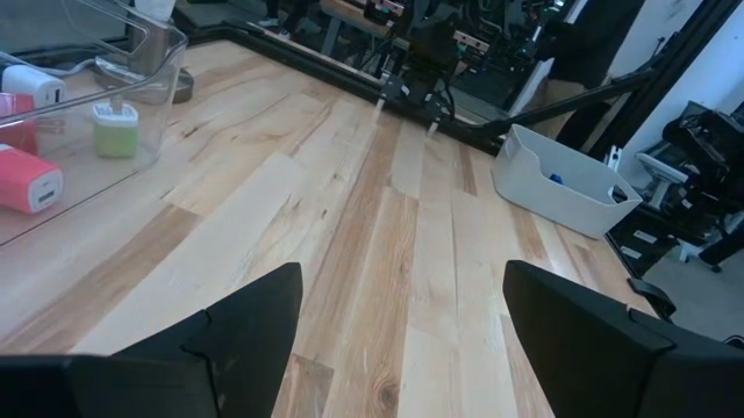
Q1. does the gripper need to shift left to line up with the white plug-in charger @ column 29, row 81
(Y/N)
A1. Y.

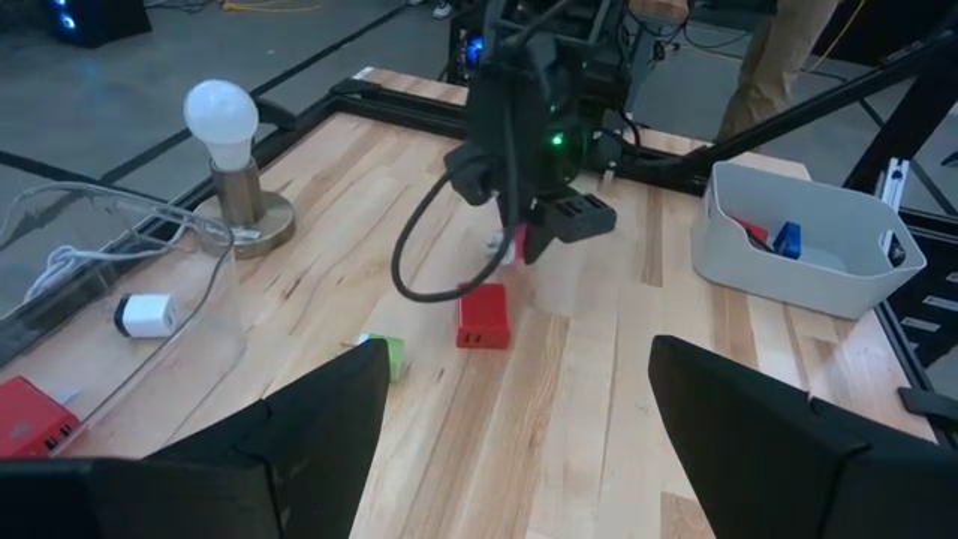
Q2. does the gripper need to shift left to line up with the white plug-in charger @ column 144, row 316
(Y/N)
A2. Y.

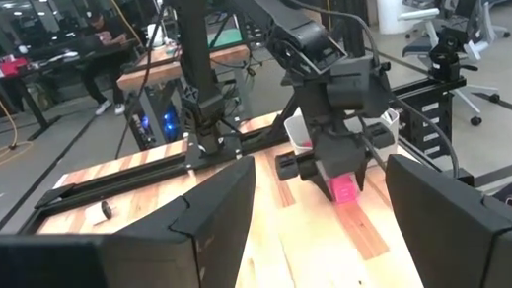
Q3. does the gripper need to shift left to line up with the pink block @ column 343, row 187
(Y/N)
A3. N.

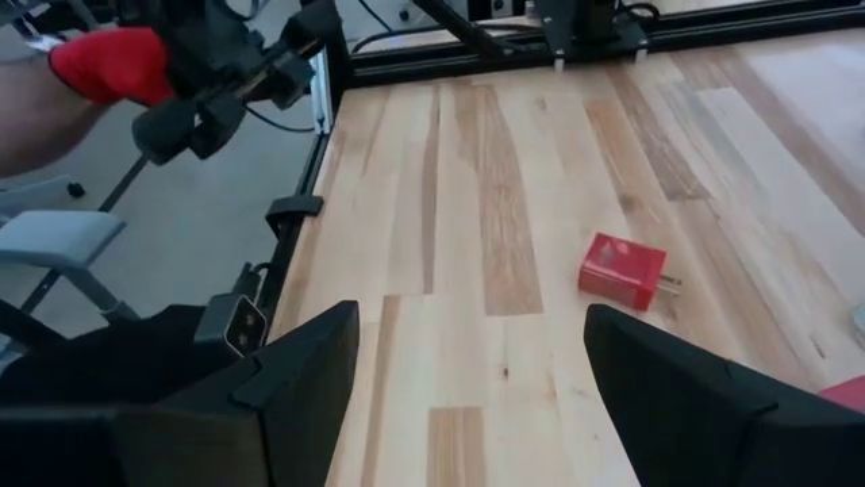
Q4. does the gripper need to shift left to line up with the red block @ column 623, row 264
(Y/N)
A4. N.

